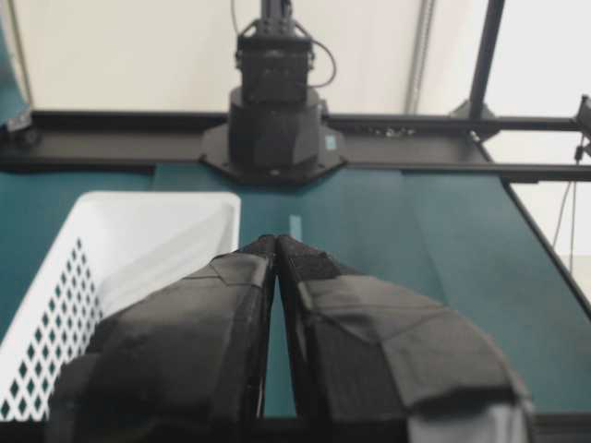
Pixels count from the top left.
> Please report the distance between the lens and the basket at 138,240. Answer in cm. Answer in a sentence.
The distance between the lens and the basket at 138,240 is 53.4 centimetres.
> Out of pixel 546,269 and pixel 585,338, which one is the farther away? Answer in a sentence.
Between pixel 546,269 and pixel 585,338, the more distant from the lens is pixel 546,269.
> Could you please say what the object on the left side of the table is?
A white plastic basket
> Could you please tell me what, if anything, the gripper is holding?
The gripper does not appear to be holding anything.
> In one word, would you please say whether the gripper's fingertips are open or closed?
Closed
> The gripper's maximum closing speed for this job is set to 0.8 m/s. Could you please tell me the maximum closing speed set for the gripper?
The maximum closing speed is set to 0.8 m/s.
